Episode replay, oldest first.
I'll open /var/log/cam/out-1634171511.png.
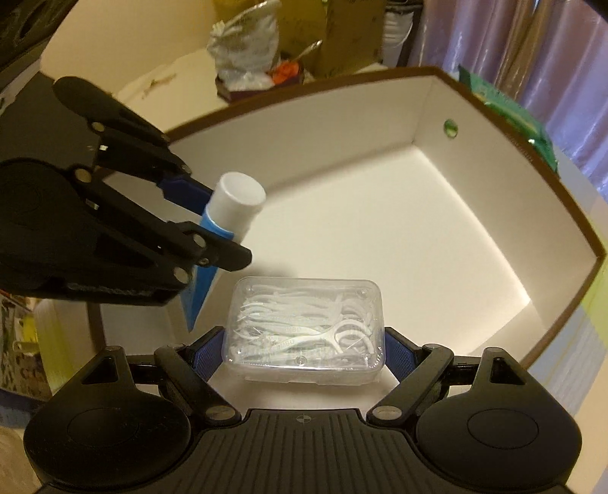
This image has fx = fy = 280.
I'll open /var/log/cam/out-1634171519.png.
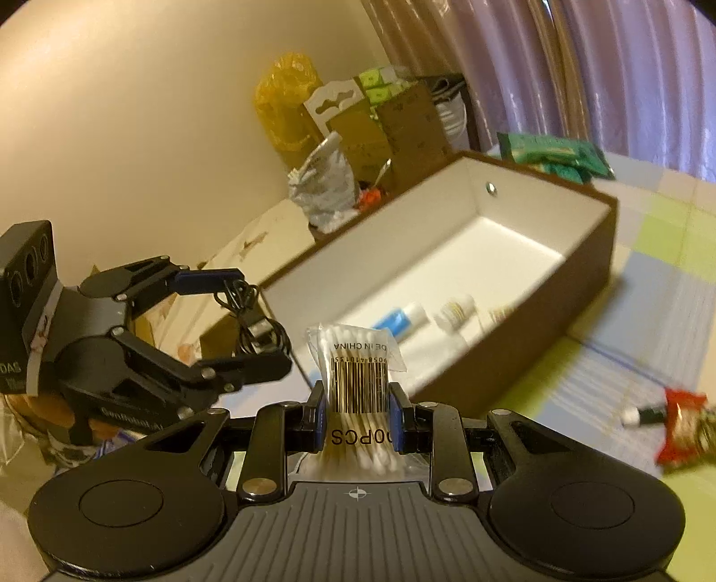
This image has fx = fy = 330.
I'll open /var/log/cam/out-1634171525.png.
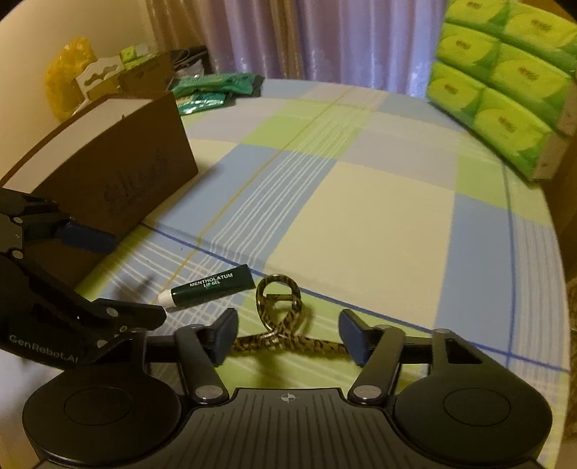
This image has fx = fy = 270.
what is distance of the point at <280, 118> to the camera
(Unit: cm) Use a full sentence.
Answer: The distance from the camera to the point at <280, 118> comes out to 40.0 cm.
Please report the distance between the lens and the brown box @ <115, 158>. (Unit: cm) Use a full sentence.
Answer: By my estimate, the brown box @ <115, 158> is 22.4 cm from the camera.
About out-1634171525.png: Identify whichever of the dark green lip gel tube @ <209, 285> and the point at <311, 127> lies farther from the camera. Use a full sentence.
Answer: Depth comparison of the dark green lip gel tube @ <209, 285> and the point at <311, 127>: the farther is the point at <311, 127>.
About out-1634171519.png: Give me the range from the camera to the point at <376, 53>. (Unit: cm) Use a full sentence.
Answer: In camera coordinates, the point at <376, 53> has a depth of 157.1 cm.
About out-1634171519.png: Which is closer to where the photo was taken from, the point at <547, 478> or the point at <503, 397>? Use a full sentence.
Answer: Between the point at <547, 478> and the point at <503, 397>, the one more in the foreground is the point at <547, 478>.
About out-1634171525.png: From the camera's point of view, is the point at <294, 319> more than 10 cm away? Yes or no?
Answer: yes
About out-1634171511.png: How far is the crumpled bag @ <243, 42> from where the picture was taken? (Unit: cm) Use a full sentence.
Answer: The crumpled bag @ <243, 42> appears at a camera distance of 74.7 cm.
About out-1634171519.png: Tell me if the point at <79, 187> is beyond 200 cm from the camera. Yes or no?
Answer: no
